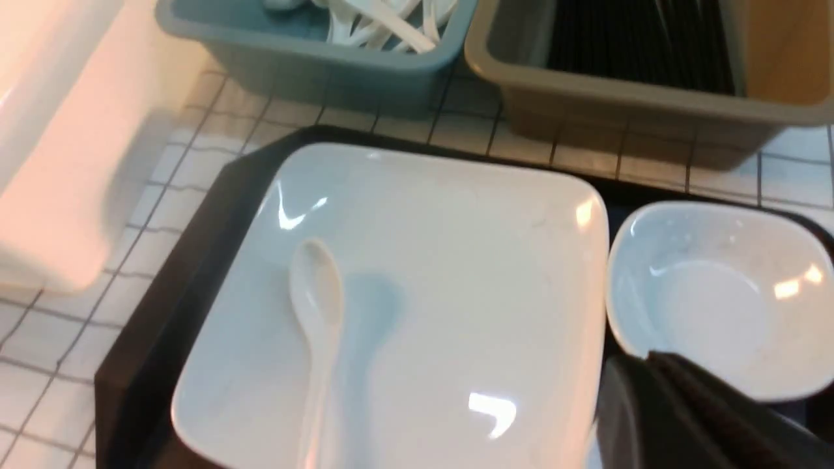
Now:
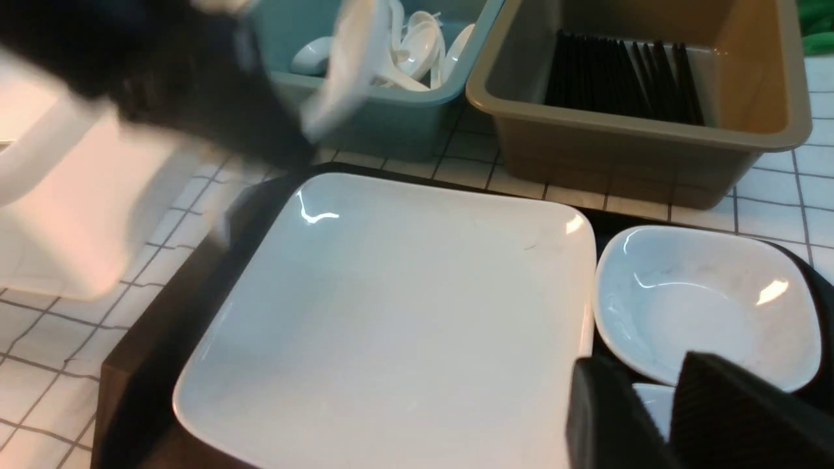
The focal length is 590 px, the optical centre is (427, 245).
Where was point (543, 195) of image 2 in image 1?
[551, 158]
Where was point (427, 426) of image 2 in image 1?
[433, 430]
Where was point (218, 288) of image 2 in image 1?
[207, 283]
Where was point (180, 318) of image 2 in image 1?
[170, 321]
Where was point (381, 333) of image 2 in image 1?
[382, 326]
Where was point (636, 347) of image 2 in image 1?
[649, 340]
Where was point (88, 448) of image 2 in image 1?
[92, 455]
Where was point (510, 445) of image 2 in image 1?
[518, 450]
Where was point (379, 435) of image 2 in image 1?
[384, 440]
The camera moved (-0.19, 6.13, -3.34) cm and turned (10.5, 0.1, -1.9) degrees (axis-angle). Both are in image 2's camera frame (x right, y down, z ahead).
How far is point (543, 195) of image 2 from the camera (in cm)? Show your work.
Same point in image 1: (551, 158)
Lens distortion: small
Without the rotation = (551, 158) rotated by (-10.5, -0.1, 1.9) degrees = (550, 271)
Disparity in y = 271 − 195 = 76 px
Pixels from centre = 271 − 245 = 26 px
Depth = (focal length × move down − pixels from centre × move ahead) ÷ disparity = (590 × 6.13 − 26 × (-3.34)) ÷ 76 = (3616.7 − (-86.84)) ÷ 76 = 3703.54 ÷ 76 = 48.7 cm
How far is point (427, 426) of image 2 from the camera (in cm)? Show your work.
Same point in image 1: (433, 430)
Lens distortion: small
Without the rotation = (433, 430) rotated by (-10.5, -0.1, 1.9) degrees = (424, 558)
Disparity in y = 558 − 426 = 132 px
Pixels from centre = 558 − 245 = 313 px
Depth = (focal length × move down − pixels from centre × move ahead) ÷ disparity = (590 × 6.13 − 313 × (-3.34)) ÷ 132 = (3616.7 − (-1045.42)) ÷ 132 = 4662.12 ÷ 132 = 35.3 cm
